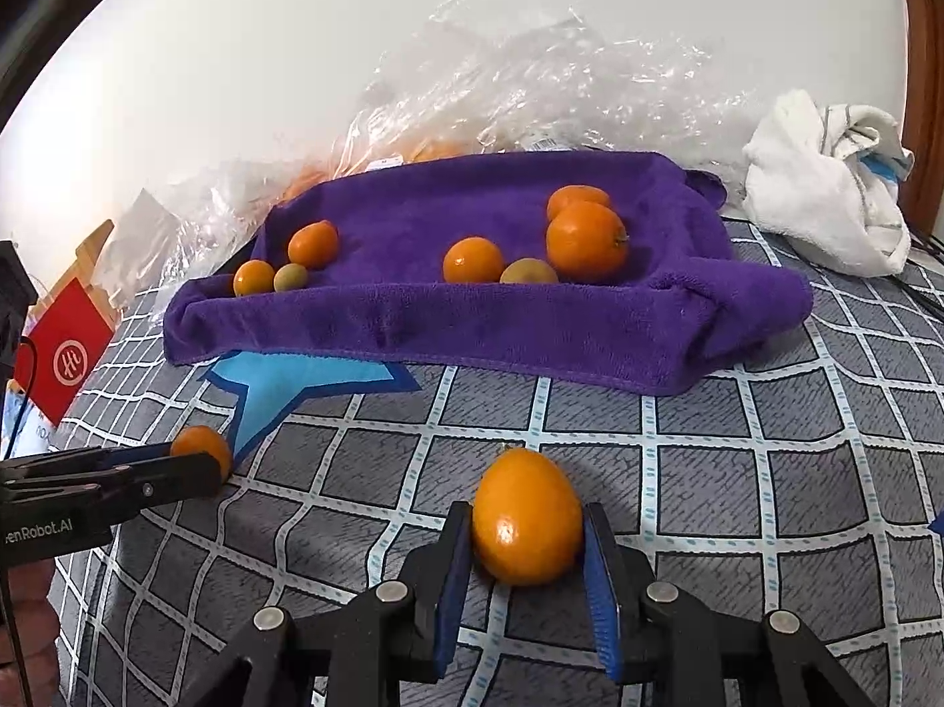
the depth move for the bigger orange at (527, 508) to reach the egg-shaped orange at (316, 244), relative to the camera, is farther
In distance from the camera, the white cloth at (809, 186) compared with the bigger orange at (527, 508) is farther.
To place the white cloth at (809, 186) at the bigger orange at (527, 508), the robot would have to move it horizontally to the left in the image.
